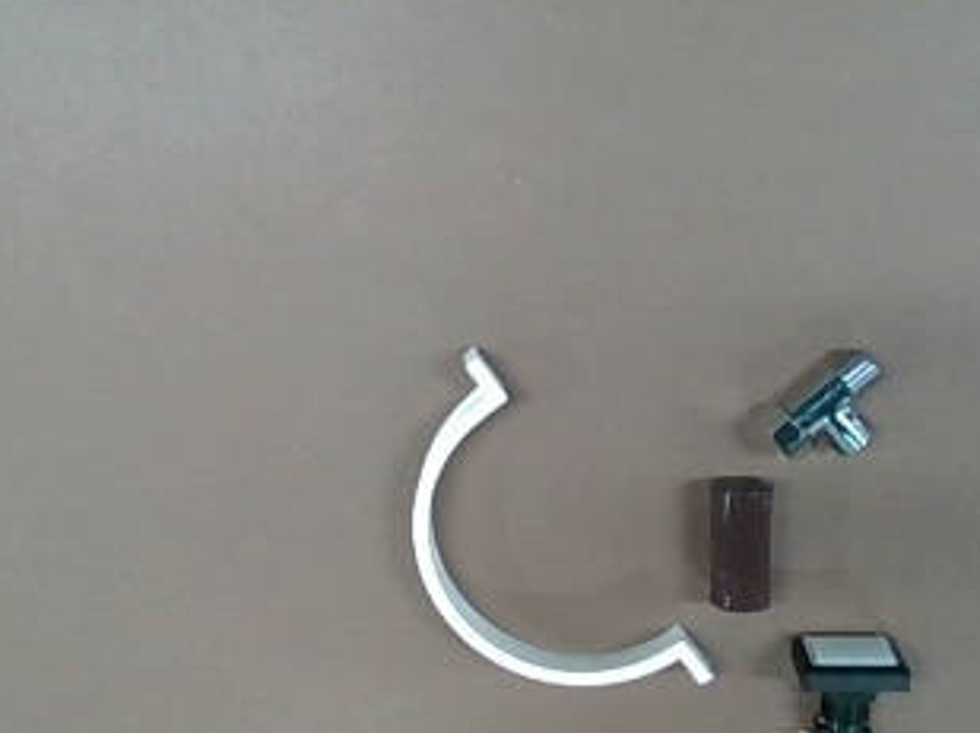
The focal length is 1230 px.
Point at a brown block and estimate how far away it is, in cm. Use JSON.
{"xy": [740, 544], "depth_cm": 58.6}
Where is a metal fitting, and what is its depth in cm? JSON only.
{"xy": [832, 401], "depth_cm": 57.5}
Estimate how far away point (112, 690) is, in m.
0.66
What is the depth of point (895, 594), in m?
0.61
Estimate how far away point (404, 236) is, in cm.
59.7
